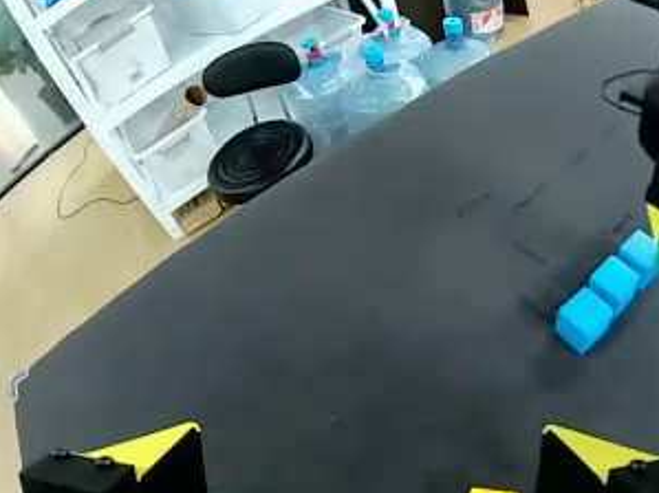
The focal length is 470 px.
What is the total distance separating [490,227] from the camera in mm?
392

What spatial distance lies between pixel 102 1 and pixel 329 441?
176.1 centimetres

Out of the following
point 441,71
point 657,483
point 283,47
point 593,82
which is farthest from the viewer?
point 441,71

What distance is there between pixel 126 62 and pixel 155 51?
9.9 cm

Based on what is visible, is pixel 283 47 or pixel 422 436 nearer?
pixel 422 436

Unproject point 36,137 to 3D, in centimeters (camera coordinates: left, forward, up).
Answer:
(210.7, 277.4, 78.6)

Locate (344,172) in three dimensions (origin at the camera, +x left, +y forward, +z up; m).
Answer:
(-0.016, 0.497, 0.080)

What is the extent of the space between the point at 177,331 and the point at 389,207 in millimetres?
238

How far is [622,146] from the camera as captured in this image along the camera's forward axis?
402mm

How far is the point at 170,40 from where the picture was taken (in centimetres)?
155.9

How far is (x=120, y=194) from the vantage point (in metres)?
2.08

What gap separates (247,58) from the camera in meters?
1.21

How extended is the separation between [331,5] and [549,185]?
68.49 inches

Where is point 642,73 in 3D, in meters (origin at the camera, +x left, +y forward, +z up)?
(-0.394, 0.465, 0.228)

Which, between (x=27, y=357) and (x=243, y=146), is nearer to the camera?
(x=243, y=146)

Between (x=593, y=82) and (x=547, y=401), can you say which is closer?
(x=547, y=401)

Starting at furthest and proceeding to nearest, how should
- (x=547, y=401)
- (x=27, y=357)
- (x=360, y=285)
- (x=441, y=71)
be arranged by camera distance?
1. (x=27, y=357)
2. (x=441, y=71)
3. (x=360, y=285)
4. (x=547, y=401)

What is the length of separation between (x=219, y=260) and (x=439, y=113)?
11.78 inches

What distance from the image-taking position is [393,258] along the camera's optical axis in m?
0.40

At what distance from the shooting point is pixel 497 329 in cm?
33.1

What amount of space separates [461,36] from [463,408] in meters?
1.23

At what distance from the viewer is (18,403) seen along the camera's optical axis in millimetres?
435

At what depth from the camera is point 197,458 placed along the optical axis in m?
0.10
